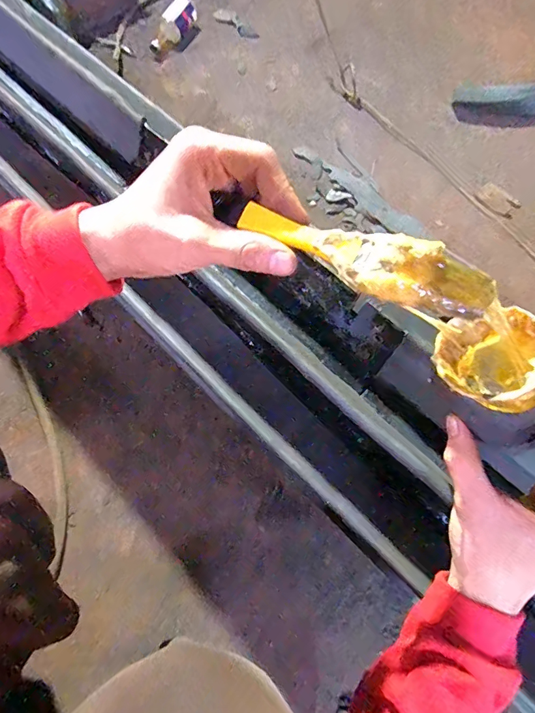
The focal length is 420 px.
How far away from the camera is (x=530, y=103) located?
95.0 cm

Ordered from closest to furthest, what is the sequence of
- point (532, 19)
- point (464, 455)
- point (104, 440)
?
point (464, 455) → point (104, 440) → point (532, 19)

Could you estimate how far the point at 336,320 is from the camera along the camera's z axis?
41.4 centimetres

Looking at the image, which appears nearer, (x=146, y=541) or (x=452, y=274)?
(x=452, y=274)

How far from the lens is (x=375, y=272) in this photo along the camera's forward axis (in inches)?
8.74

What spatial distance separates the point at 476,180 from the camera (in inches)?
36.00

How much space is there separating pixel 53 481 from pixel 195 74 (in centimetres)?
100.0

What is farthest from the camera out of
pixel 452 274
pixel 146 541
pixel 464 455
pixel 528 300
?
pixel 528 300

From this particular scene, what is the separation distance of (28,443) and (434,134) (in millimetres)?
1038

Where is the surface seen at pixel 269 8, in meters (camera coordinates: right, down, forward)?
(0.006, -0.913, 1.098)

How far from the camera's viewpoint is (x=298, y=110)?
98.5cm

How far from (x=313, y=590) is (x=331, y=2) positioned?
128.7 cm

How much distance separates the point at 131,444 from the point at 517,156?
1002mm

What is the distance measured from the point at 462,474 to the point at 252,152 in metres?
0.23

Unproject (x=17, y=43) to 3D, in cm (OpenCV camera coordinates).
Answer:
(-44.6, -55.9, 74.8)

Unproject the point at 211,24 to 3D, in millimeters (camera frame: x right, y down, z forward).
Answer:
(-151, -887, 1118)

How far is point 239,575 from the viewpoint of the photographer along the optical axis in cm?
59.0

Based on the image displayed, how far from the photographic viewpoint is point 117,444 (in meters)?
0.66

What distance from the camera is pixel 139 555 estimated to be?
0.59 metres

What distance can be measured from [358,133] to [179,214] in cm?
86.3

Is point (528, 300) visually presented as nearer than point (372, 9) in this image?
Yes

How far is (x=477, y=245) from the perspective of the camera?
819 mm
